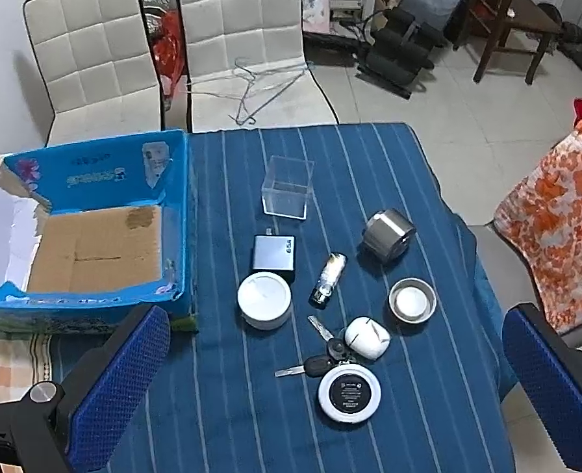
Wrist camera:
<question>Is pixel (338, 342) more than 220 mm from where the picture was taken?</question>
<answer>Yes.</answer>
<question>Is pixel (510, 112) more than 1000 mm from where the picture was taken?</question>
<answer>Yes.</answer>
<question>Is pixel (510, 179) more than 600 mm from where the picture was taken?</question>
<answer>Yes.</answer>
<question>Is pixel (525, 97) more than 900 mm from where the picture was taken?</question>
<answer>Yes.</answer>
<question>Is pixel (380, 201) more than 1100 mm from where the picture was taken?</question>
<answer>No.</answer>
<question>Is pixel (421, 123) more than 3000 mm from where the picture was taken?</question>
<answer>No.</answer>
